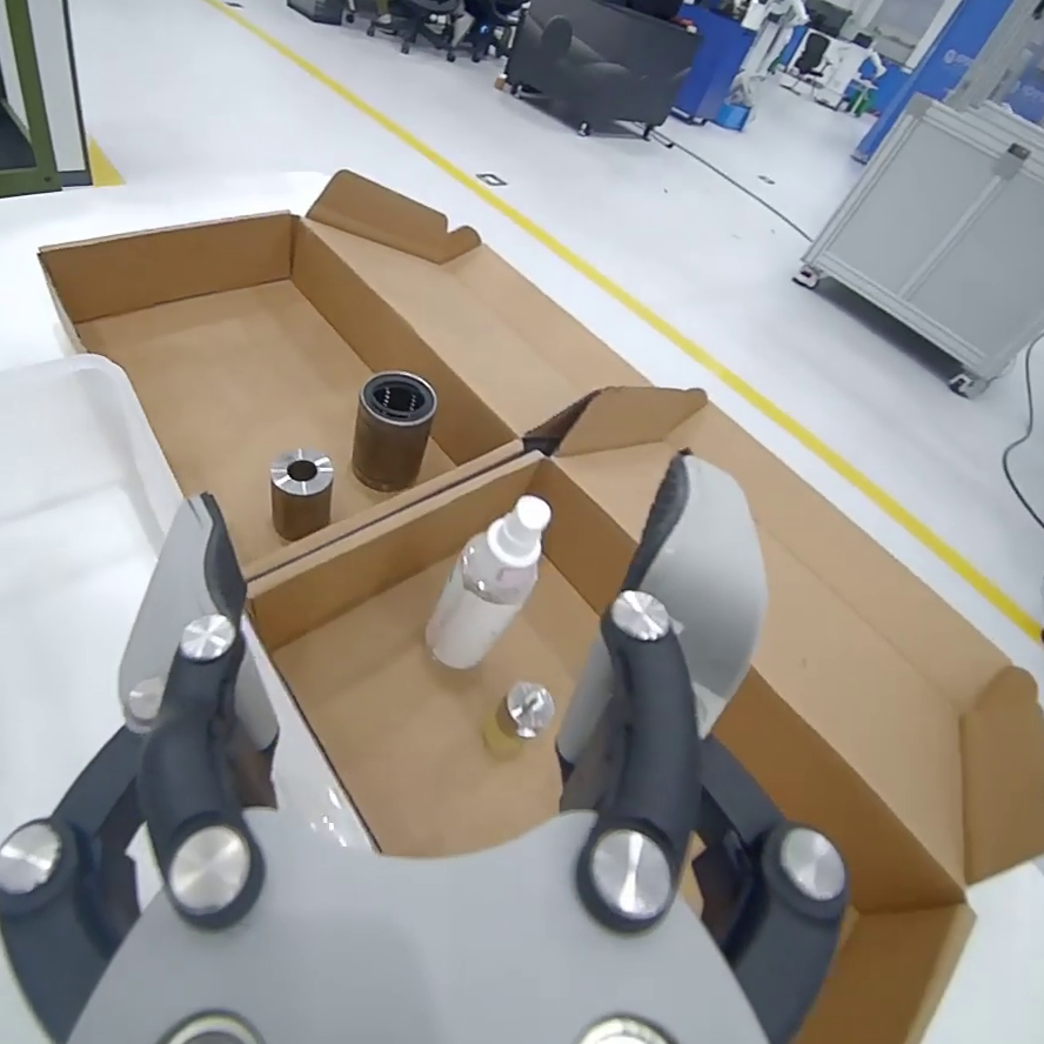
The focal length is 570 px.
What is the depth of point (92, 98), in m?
2.091
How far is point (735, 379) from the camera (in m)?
1.883
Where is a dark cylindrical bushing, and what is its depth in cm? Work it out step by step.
Position in the image: (395, 415)
Endpoints: (356, 425), (428, 437)
Span in pixels = sqrt((428 - 356)**2 + (437 - 425)**2) = 73 px
Real span ~ 4.8 cm
Depth = focal length * real span / span in pixels = 570 * 4.8 / 73 = 37.5 cm
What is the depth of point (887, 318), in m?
2.697
